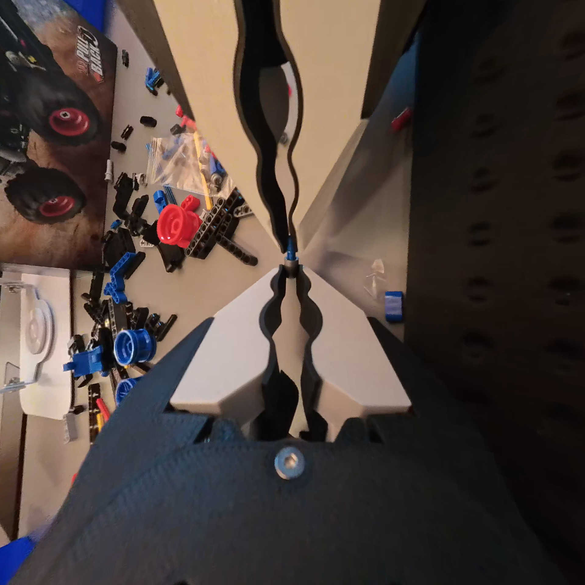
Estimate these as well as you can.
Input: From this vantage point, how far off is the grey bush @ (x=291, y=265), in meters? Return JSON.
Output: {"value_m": 0.134}
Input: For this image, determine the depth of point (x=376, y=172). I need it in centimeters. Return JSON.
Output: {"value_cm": 13.5}
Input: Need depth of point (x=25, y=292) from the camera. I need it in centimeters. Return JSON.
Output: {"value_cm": 36.6}
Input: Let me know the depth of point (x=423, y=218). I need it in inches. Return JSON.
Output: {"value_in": 4.3}
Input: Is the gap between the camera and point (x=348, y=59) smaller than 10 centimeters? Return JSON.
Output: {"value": true}
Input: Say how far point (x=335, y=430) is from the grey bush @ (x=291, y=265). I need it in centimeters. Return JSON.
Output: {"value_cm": 9.4}
